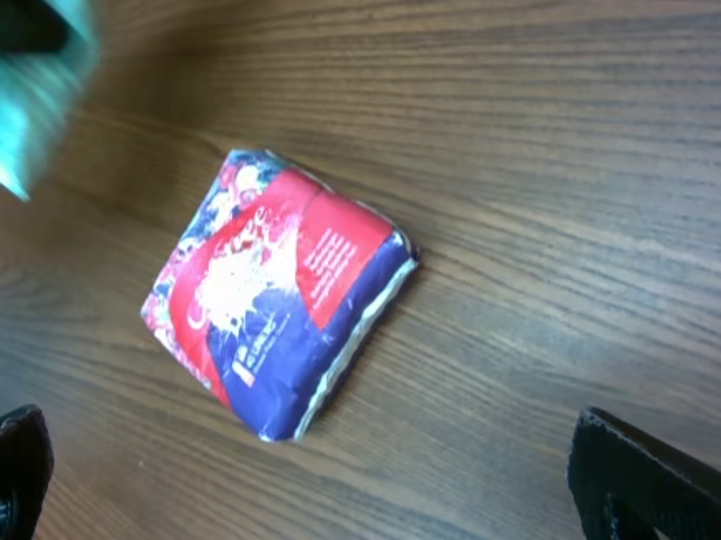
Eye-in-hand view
[request] Work out how far left or right the purple package is from the claw. Report lengths in millimetres.
[reply] left: 10 millimeters
[request] Along the tool's pointing axis, how far past the tip is the purple package? Report lengths in millimetres.
[reply] 181 millimeters
